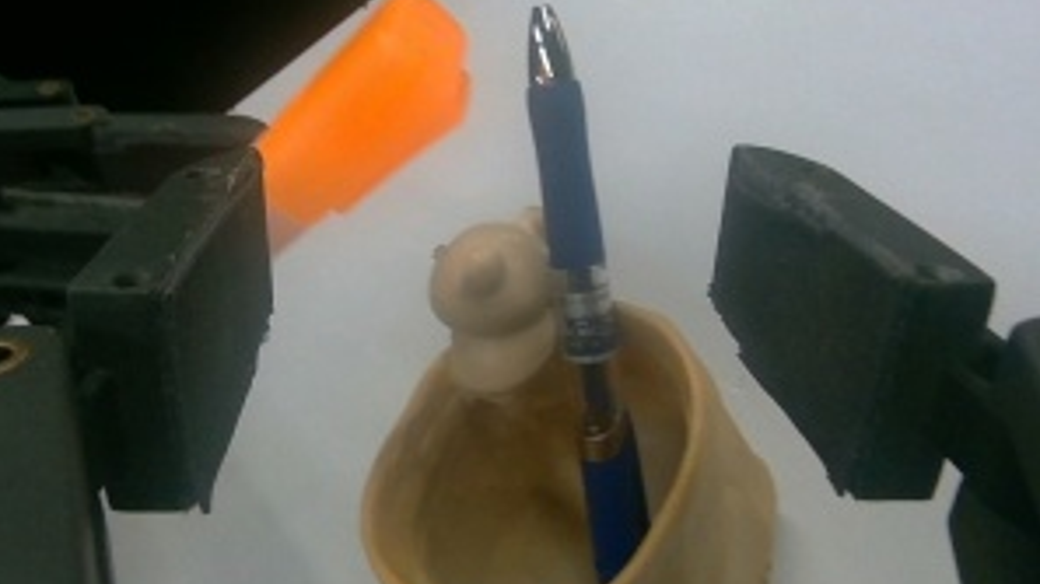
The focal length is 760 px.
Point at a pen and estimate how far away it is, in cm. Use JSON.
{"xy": [558, 103], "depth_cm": 15.3}
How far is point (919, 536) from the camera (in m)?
0.178
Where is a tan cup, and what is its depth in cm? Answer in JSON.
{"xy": [474, 505], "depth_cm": 19.3}
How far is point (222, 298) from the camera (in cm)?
8.3
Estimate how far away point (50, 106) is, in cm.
16.8
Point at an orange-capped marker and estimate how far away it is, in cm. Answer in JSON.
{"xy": [383, 103], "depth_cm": 11.0}
